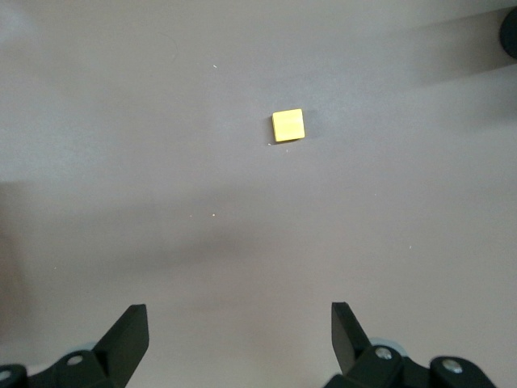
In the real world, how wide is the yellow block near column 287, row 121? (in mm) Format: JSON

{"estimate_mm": 51}

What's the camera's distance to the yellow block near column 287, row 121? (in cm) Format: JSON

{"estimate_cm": 53.8}

